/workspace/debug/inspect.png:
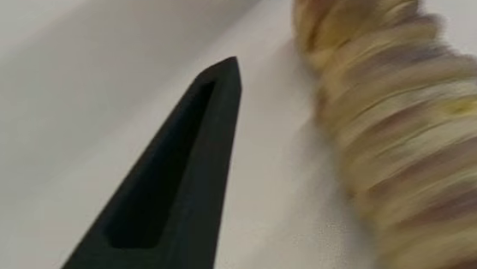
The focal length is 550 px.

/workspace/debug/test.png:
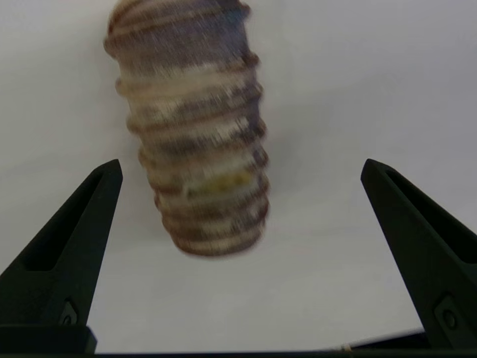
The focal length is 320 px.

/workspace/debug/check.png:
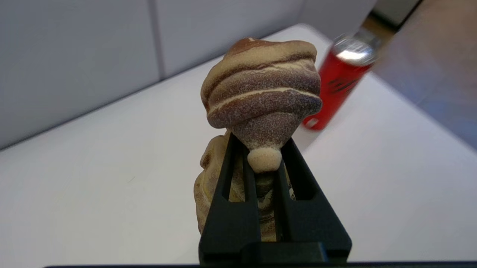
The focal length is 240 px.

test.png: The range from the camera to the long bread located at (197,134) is 0.144 meters.
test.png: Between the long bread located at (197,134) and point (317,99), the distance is 0.084 meters.
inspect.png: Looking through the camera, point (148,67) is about 0.239 meters away.
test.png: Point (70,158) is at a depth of 0.190 meters.
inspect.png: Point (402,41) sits 0.184 meters from the camera.
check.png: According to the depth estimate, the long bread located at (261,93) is 0.093 meters from the camera.
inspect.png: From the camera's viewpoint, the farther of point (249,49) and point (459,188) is point (249,49).
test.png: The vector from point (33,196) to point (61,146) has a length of 0.042 meters.
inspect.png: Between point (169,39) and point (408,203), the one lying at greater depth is point (169,39).
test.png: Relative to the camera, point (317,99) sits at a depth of 0.191 meters.
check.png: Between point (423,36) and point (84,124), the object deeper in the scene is point (423,36).
